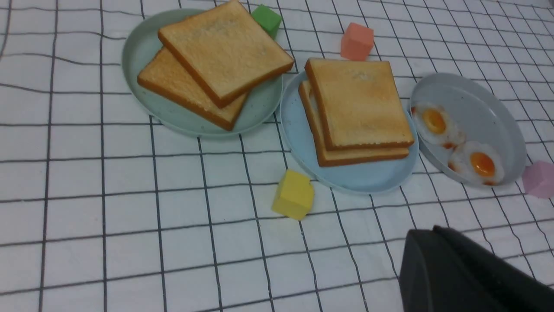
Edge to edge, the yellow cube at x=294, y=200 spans 4 centimetres.
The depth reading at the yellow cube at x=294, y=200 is 39 centimetres.
